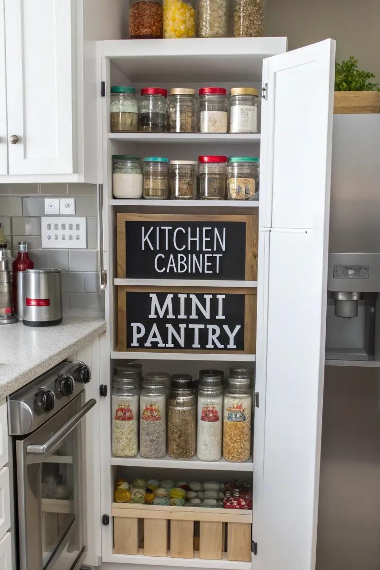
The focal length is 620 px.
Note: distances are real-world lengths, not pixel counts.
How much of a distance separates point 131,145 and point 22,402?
1.41m

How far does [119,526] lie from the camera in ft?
8.01

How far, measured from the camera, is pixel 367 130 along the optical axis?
85.4 inches

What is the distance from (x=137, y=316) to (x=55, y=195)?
63cm

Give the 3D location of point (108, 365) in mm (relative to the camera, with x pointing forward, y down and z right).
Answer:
(2406, 311, -317)

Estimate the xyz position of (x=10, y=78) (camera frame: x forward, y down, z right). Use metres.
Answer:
(2.18, -0.72, -0.62)

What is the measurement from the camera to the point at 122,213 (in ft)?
8.04

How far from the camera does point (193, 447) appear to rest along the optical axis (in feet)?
7.97

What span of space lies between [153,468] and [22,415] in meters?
1.35

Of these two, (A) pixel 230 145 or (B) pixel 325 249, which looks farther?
(A) pixel 230 145

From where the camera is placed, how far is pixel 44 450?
5.48 feet

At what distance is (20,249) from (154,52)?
0.91m

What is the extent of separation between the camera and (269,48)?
2242 millimetres

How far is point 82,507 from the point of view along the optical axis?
2.22 metres

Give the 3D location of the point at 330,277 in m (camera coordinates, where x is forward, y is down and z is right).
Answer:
(2.16, -0.03, 0.49)

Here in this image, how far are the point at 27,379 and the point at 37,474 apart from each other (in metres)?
0.29

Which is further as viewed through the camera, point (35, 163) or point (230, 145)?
point (230, 145)

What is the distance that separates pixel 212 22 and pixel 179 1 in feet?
0.49

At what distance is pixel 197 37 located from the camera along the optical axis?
2346 millimetres

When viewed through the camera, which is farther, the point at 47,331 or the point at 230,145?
the point at 230,145

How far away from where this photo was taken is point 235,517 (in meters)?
2.36
